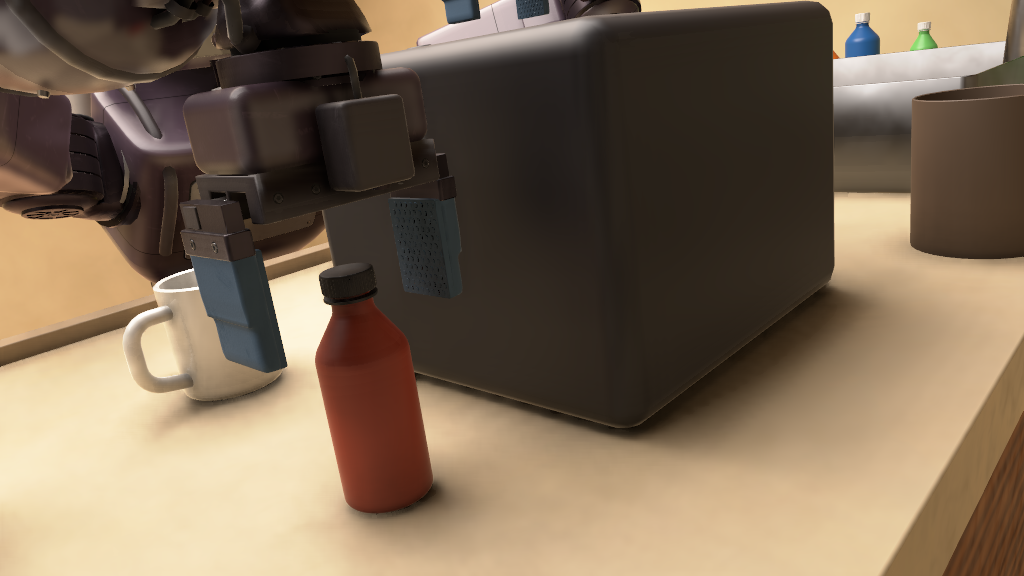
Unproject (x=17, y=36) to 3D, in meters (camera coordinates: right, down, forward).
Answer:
(-0.213, -0.109, 0.320)

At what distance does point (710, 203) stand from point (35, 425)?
0.494m

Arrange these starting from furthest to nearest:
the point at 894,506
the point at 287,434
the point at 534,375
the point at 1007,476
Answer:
the point at 1007,476 > the point at 287,434 > the point at 534,375 > the point at 894,506

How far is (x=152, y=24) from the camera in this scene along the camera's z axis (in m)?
0.331

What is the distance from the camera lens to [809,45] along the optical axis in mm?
507

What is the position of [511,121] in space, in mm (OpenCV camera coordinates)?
(0, -87, 387)

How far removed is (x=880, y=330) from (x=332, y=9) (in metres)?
0.403

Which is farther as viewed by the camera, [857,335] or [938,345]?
[857,335]

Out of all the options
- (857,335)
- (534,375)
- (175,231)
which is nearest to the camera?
(534,375)

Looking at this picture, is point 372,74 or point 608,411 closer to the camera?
point 372,74

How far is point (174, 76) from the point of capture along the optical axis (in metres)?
0.955

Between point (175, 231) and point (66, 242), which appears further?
point (66, 242)

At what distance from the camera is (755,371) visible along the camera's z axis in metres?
0.465

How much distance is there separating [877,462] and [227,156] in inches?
12.71

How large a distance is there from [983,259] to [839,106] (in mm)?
343

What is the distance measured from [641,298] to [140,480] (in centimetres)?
30.7

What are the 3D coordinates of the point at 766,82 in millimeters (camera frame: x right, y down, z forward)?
(160, -129, 465)

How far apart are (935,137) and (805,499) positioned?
420 mm

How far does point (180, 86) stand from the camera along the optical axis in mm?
945

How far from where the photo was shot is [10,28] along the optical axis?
317mm

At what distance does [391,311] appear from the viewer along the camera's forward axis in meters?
0.513

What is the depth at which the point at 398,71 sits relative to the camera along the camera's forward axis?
1.104 feet

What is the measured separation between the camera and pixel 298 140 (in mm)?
300
